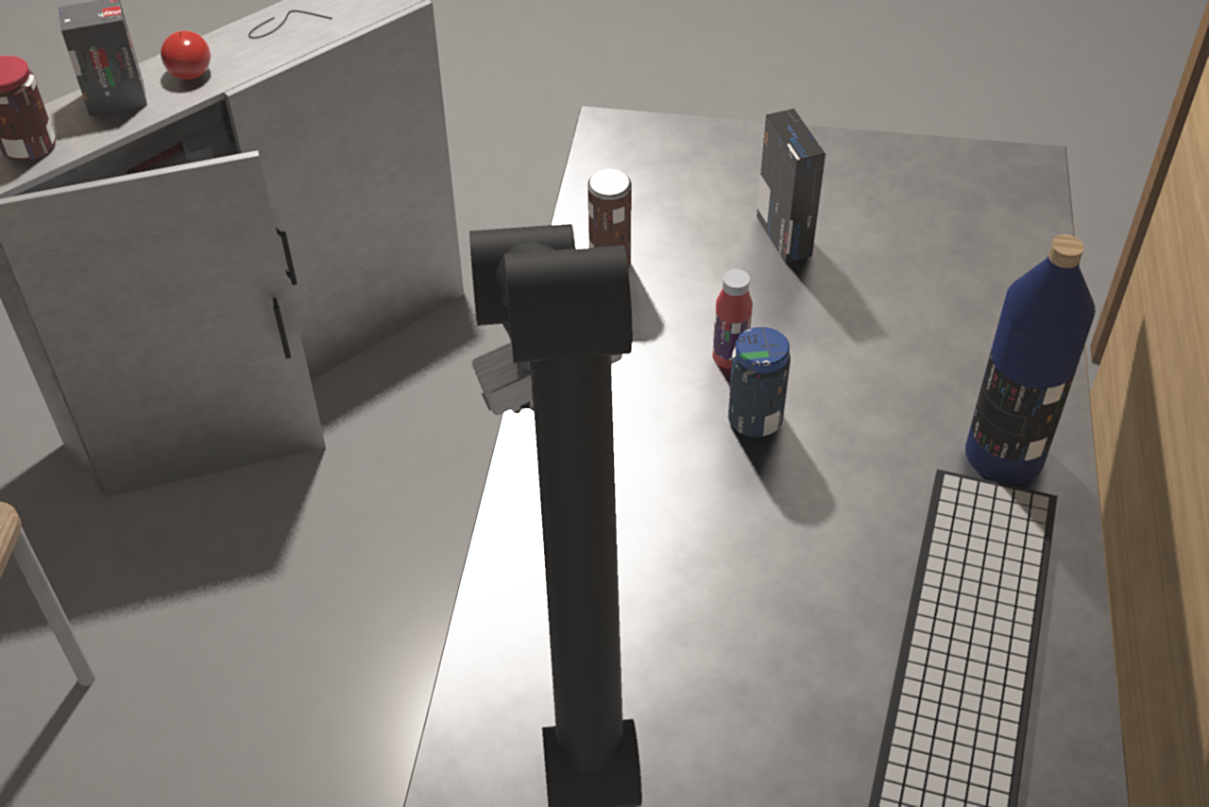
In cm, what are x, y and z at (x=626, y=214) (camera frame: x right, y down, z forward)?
(2.7, -22.7, 177.9)

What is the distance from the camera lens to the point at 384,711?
250.9 centimetres

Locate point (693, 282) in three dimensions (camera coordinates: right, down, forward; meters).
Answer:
(0.111, -0.150, 1.842)

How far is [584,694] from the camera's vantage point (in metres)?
1.145

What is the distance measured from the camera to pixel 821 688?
145.8 cm

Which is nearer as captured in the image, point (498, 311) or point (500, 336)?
point (498, 311)

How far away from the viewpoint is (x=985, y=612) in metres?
1.495

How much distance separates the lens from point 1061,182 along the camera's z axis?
196.3 centimetres

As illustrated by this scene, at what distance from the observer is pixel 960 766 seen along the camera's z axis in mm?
1382

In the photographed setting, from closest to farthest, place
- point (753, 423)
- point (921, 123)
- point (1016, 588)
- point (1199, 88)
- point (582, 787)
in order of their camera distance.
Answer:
point (582, 787) < point (1016, 588) < point (753, 423) < point (1199, 88) < point (921, 123)

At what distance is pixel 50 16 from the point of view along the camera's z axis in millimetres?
3883

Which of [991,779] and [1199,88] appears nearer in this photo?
[991,779]

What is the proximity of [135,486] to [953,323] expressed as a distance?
1683 millimetres

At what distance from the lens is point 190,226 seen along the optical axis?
241.7 cm

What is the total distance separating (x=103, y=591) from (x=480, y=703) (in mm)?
1455

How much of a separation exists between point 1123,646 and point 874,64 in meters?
2.073

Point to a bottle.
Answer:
(1031, 367)

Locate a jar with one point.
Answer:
(758, 382)

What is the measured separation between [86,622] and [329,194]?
882mm
